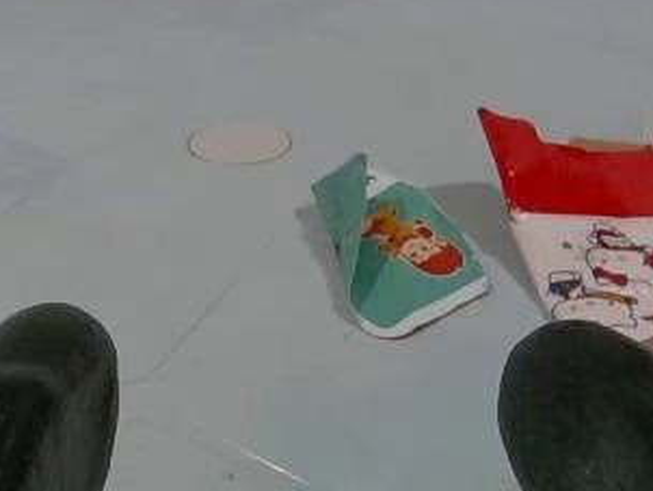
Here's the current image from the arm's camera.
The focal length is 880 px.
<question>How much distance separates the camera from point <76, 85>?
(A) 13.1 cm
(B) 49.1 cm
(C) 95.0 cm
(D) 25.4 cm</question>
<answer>B</answer>
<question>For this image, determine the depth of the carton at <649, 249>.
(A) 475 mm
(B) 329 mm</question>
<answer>B</answer>
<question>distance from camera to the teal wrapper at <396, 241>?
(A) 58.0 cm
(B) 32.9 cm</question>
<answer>B</answer>
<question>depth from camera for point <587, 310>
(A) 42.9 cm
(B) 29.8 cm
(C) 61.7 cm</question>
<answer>B</answer>
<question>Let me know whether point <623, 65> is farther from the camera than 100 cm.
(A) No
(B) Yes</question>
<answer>A</answer>
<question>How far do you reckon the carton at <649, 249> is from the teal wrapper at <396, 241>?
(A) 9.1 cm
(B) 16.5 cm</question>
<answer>A</answer>
